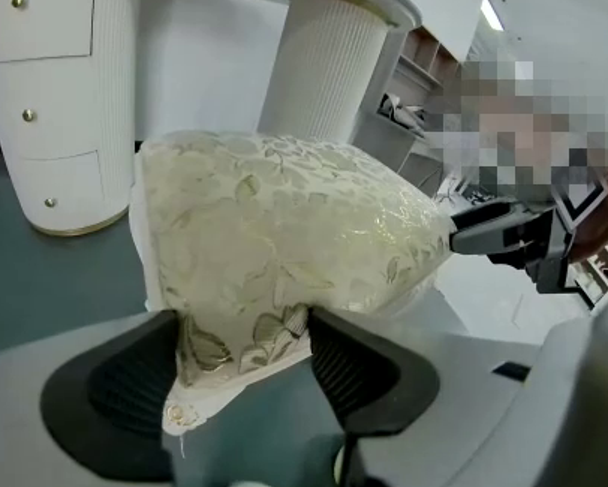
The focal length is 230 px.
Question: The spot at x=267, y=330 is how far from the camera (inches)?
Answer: The camera is 3.8 in from the spot at x=267, y=330.

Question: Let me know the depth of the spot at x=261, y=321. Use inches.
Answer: That's 3.7 in.

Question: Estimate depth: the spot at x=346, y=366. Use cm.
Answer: 7.8 cm, roughly.

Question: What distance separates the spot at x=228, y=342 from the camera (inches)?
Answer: Close to 3.6 in.

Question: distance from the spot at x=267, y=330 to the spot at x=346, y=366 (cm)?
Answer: Estimated: 3.5 cm.

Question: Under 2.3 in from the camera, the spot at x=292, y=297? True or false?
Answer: False

